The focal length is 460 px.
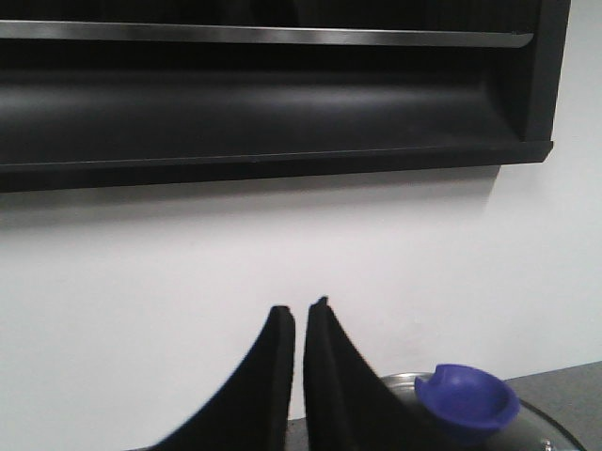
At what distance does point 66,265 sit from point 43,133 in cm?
13.7

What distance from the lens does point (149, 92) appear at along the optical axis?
414mm

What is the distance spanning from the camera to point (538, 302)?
2.006ft

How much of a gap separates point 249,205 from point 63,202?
177 mm

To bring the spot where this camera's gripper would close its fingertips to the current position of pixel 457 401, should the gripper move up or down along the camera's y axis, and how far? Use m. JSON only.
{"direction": "down", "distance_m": 0.082}

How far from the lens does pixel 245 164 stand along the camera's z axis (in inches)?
16.30

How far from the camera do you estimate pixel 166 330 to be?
1.616 feet

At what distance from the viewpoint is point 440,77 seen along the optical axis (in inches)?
19.54

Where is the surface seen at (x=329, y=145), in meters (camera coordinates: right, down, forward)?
(0.027, -0.059, 0.442)

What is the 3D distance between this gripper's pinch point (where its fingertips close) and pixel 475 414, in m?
0.199

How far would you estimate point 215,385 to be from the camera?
52.2cm

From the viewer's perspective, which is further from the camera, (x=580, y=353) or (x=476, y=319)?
(x=580, y=353)

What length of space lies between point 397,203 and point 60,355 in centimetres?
38.9

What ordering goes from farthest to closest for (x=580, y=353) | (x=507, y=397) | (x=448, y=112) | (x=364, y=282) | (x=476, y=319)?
(x=580, y=353) → (x=476, y=319) → (x=364, y=282) → (x=448, y=112) → (x=507, y=397)

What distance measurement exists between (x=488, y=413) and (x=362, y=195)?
0.951ft

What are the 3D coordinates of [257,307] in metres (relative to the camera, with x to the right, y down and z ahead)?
(-0.049, 0.112, 0.514)

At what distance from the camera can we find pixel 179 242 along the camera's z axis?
0.477 m

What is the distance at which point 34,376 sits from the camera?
0.468 meters

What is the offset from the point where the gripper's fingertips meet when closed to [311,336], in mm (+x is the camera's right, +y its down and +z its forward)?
(3, -6, -21)

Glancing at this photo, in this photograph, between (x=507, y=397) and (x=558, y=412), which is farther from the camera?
(x=558, y=412)

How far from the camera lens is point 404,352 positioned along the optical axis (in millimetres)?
576

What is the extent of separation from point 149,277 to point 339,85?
27.4 centimetres

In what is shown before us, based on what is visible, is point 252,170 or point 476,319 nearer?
point 252,170

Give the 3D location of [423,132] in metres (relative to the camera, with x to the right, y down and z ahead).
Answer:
(0.123, -0.075, 0.470)

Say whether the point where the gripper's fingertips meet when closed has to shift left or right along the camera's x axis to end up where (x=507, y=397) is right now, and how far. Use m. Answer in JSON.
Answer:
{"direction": "right", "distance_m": 0.118}

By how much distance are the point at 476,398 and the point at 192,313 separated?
0.310 meters

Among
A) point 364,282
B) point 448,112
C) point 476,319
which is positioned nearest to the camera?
point 448,112
